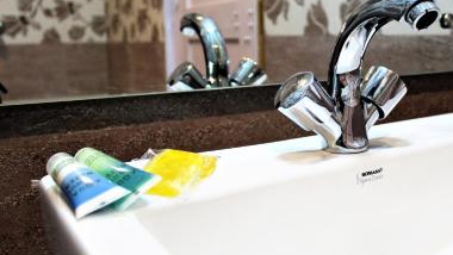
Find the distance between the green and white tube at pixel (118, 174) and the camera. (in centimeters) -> 70.6
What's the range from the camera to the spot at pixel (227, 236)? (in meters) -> 0.756
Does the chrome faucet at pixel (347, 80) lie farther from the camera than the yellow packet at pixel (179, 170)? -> yes
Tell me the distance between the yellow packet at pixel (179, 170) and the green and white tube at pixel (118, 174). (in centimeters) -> 6.2
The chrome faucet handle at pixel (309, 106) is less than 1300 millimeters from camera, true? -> yes
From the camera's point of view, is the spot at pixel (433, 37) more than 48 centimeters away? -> yes
